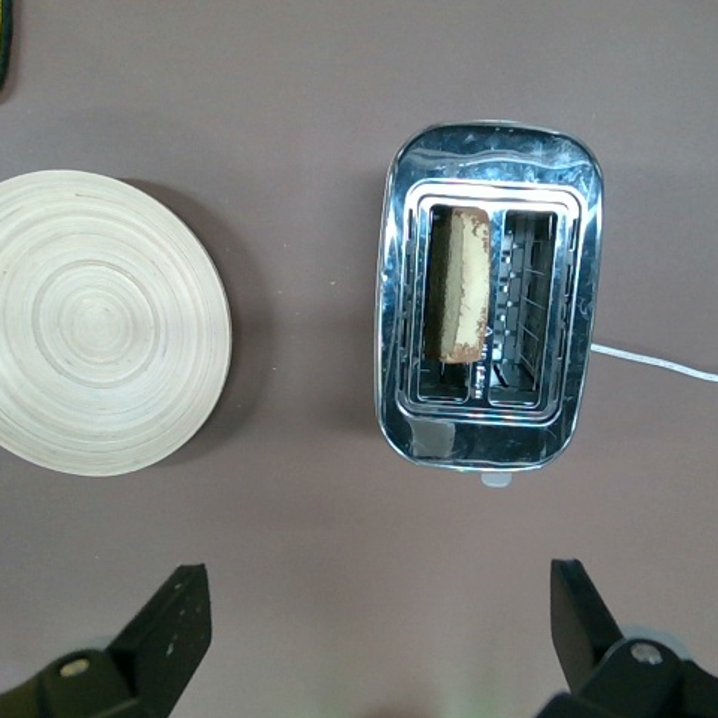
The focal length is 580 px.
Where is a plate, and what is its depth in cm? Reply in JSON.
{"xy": [84, 313], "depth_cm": 58.6}
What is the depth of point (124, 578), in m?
0.661
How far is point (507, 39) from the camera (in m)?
0.541
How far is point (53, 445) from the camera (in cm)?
59.9
